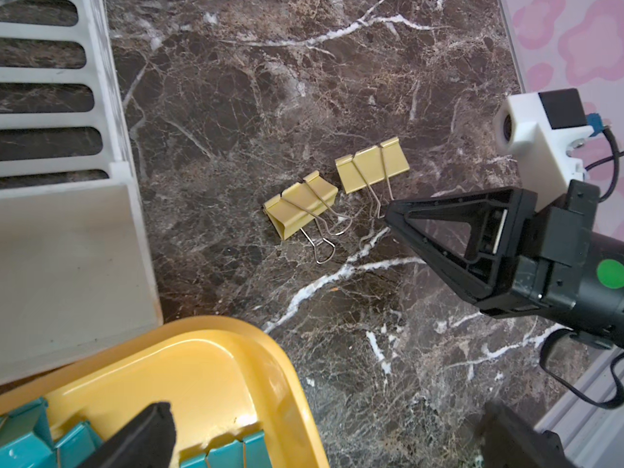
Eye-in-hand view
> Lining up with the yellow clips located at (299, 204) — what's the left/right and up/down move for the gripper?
1.8 cm to the left, then 0.4 cm up
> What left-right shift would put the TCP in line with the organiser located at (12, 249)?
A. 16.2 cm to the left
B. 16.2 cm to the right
A
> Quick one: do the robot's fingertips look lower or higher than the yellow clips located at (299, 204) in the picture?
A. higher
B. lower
B
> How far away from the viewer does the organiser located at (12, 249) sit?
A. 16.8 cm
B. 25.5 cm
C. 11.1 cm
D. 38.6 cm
A
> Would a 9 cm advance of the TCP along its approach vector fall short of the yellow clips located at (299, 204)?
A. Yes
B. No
A
